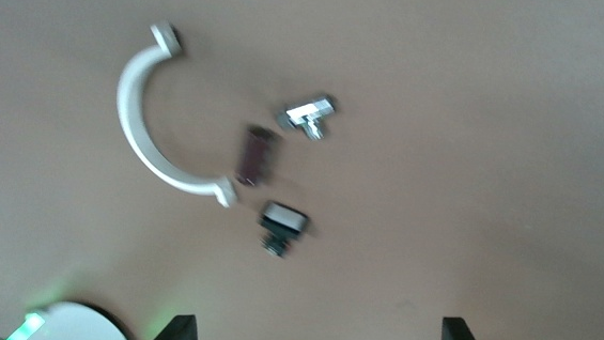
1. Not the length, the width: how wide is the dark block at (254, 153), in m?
0.037m
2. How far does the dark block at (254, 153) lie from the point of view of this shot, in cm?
44.0cm
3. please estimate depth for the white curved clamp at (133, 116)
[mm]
457mm
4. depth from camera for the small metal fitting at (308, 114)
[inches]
16.3in
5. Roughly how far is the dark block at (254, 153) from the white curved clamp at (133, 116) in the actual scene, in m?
0.147m
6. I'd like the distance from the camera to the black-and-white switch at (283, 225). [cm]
46.4cm
